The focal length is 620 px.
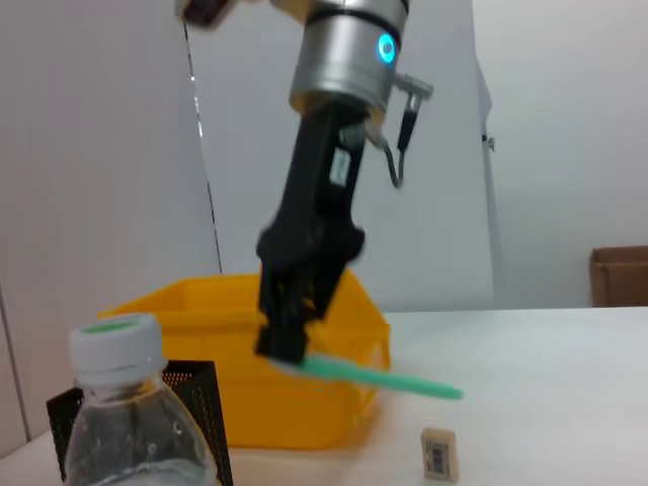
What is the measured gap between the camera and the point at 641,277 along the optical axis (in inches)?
92.36

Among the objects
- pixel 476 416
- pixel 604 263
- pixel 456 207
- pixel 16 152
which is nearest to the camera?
pixel 476 416

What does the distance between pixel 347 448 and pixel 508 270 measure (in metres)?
2.430

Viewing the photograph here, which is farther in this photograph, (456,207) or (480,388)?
(456,207)

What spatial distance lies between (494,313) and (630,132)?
2094 mm

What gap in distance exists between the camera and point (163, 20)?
0.837 meters

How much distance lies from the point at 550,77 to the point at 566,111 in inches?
6.19

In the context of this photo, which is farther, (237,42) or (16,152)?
(237,42)

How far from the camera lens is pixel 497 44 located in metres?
2.607

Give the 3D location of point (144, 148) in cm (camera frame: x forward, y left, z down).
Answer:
(77.4, 21.6, -12.2)

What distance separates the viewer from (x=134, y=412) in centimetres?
22.5

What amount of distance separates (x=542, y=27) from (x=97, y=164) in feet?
7.645

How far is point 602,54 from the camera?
249.9cm

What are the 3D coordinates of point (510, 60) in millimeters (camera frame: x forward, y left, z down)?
(2603, -810, -778)

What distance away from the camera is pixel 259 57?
2.840ft

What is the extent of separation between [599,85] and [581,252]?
693 millimetres

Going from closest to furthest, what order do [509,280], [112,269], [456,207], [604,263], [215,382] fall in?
[215,382] < [112,269] < [456,207] < [604,263] < [509,280]

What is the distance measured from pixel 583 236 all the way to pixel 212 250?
2158 mm

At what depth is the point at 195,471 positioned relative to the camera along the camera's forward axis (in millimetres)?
232

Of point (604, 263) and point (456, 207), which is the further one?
point (604, 263)

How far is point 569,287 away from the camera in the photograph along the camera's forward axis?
2.702 m

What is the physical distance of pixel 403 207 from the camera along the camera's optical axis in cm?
85.3

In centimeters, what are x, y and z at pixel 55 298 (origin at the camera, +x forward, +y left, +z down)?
(61.9, 26.0, 5.2)
